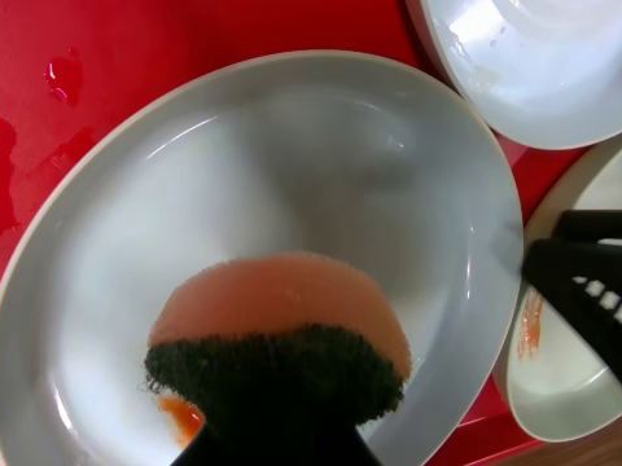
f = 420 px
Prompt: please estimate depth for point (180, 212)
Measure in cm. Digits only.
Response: 12.6

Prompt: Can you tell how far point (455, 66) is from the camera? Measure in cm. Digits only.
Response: 14.6

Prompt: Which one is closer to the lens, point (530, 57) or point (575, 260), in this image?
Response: point (575, 260)

